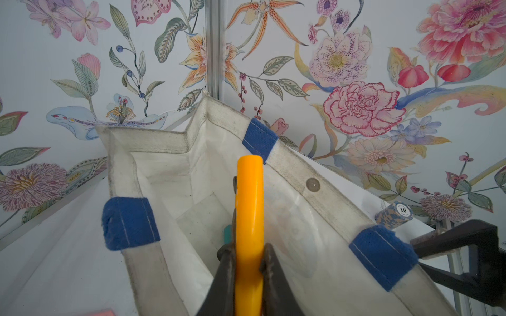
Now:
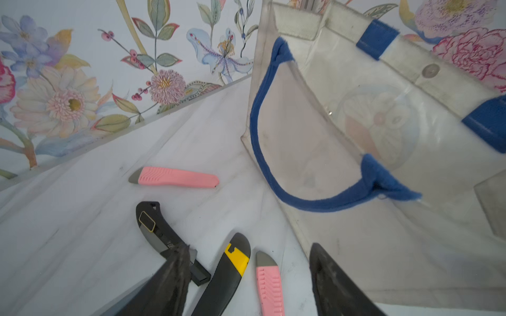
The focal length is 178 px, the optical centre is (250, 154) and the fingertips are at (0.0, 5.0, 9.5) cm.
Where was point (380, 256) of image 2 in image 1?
out of view
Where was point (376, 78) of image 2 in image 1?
[268, 183]
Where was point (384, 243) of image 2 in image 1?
out of view
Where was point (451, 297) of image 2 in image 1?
out of view
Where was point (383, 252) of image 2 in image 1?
out of view
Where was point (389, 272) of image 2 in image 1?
out of view
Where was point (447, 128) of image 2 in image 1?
[338, 249]
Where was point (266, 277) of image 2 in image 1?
out of view
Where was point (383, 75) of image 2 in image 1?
[274, 180]
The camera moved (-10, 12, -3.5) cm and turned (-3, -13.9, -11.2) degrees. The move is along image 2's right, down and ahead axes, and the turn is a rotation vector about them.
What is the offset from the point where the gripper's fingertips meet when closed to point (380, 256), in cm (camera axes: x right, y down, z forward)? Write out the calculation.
Match in image 1: out of view, so can't triangulate
Depth by eye ≈ 17.4 cm
Right of the camera ≈ 12.8 cm
Down from the camera ≈ 9.4 cm
From the fingertips = (right, down, depth) − fingertips = (12.8, 9.4, 17.4) − (0.0, 5.0, 9.5) = (12.8, 4.4, 7.9) cm
Between the fingers? no
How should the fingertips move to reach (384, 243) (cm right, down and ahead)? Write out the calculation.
Match in image 1: out of view, so can't triangulate
Depth by eye ≈ 16.6 cm
Right of the camera ≈ 12.6 cm
Down from the camera ≈ 7.9 cm
From the fingertips = (right, down, depth) − fingertips = (12.6, 7.9, 16.6) − (0.0, 5.0, 9.5) = (12.6, 2.9, 7.1) cm
Between the fingers? no
